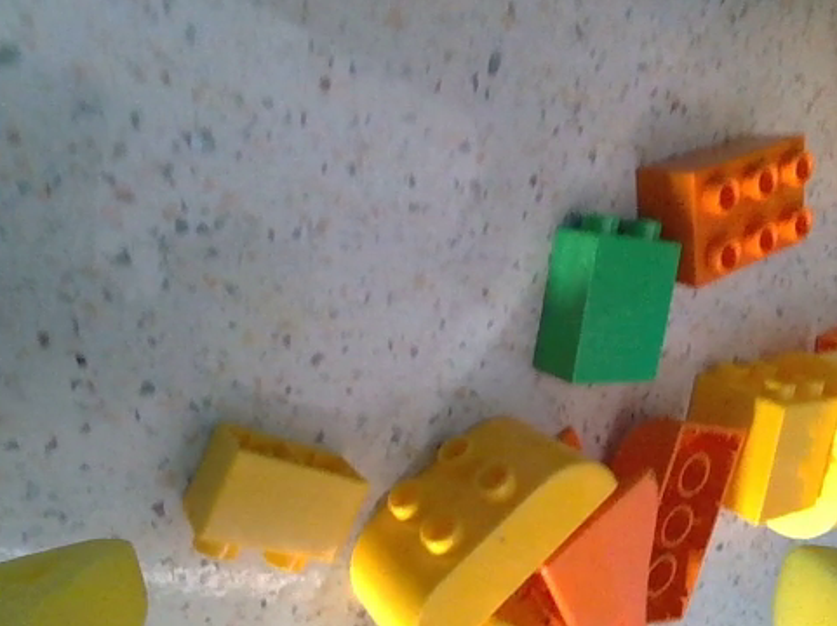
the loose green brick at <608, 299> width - 0.034 metres.
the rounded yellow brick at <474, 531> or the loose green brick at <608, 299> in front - The rounded yellow brick.
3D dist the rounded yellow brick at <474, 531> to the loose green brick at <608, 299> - 0.066 metres.
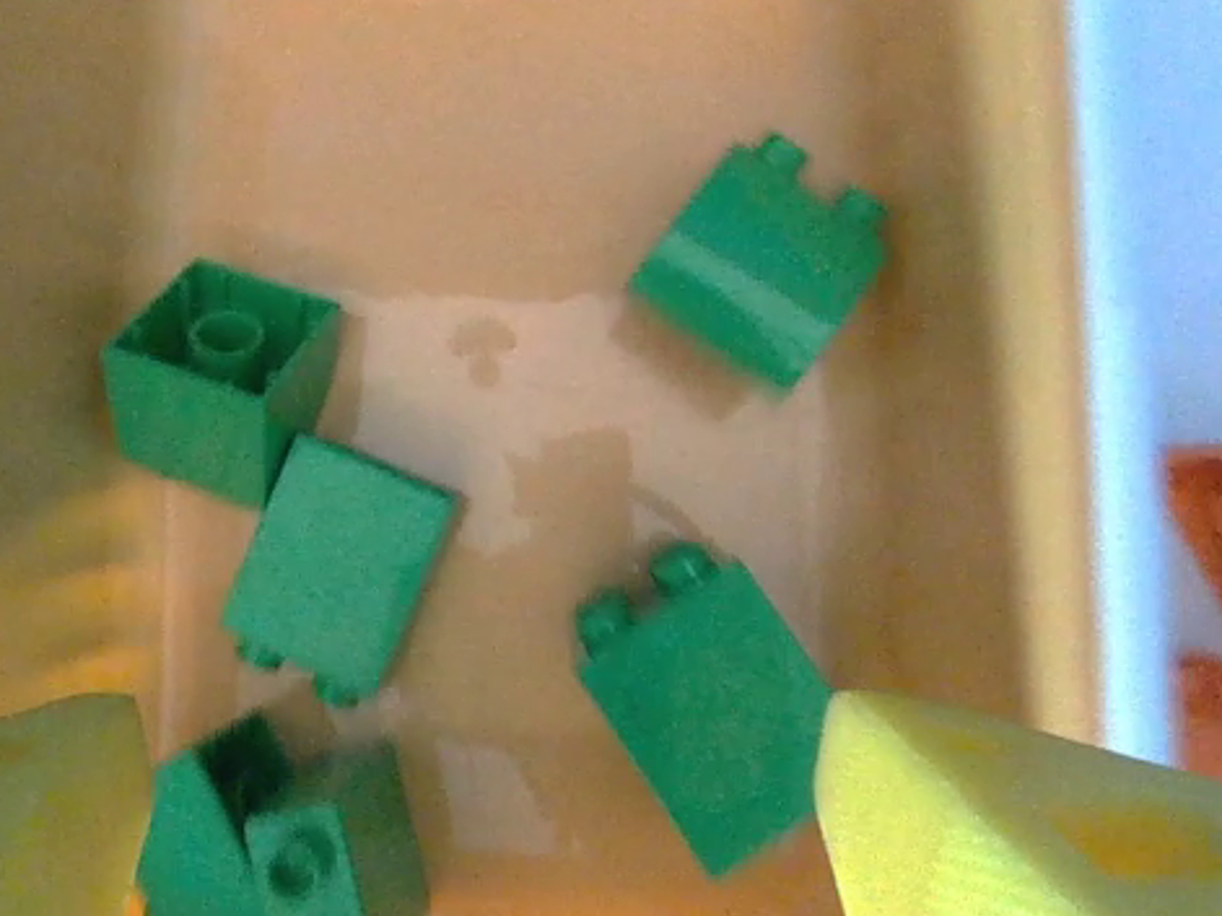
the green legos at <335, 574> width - 0.032 metres.
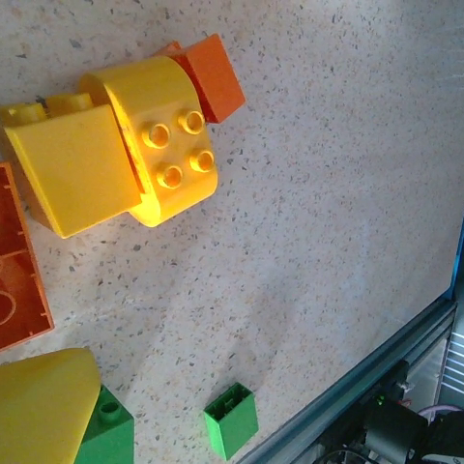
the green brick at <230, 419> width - 0.042 metres.
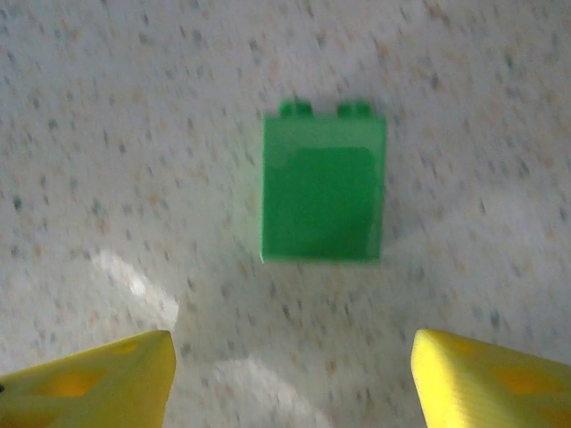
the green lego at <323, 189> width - 0.031 metres.
